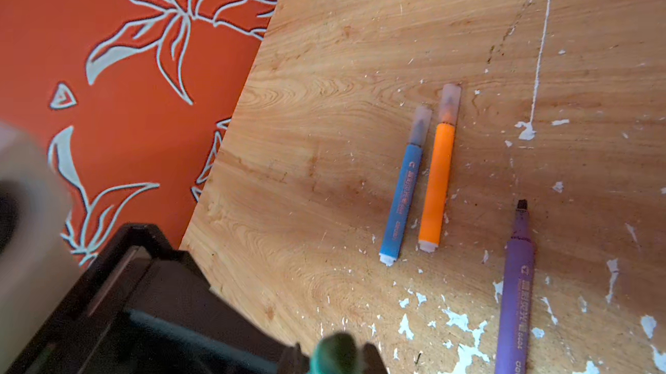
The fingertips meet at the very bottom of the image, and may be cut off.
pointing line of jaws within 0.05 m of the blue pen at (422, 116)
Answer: No
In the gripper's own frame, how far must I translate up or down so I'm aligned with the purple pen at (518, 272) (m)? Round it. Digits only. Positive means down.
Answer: 0.06
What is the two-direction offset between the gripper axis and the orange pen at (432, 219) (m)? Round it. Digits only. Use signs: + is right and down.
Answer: 0.08, 0.07
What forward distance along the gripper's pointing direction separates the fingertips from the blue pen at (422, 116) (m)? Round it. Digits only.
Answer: 0.24
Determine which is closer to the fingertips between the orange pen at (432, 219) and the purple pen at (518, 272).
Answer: purple pen
